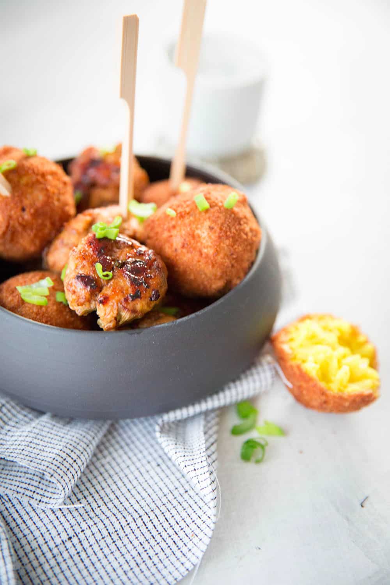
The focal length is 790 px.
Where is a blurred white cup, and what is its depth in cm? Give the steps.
Location: (214, 96)
Edges: (200, 157), (229, 34)
Size in the image = √((229 - 200)² + (157 - 34)²) = 126 px
Real size ≈ 7.9 cm
Depth = focal length × real size / size in the image = 790 × 7.9 / 126 = 49.5 cm
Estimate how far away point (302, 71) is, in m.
0.68
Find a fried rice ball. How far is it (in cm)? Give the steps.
Location: (204, 240)
Edges: (145, 233), (257, 247)
Size in the image = √((257 - 145)² + (247 - 233)²) = 113 px
Real size ≈ 4.8 cm
Depth = focal length × real size / size in the image = 790 × 4.8 / 113 = 33.6 cm
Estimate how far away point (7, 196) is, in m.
0.34
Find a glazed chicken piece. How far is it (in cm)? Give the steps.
Location: (115, 280)
Edges: (65, 275), (167, 285)
Size in the image = √((167 - 65)² + (285 - 275)²) = 102 px
Real size ≈ 4.1 cm
Depth = focal length × real size / size in the image = 790 × 4.1 / 102 = 31.8 cm
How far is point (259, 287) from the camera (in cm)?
34.1
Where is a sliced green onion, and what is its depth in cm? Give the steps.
Location: (37, 287)
Edges: (16, 289), (53, 284)
Size in the image = √((53 - 16)² + (289 - 284)²) = 37 px
Real size ≈ 1.6 cm
Depth = focal length × real size / size in the image = 790 × 1.6 / 37 = 34.2 cm
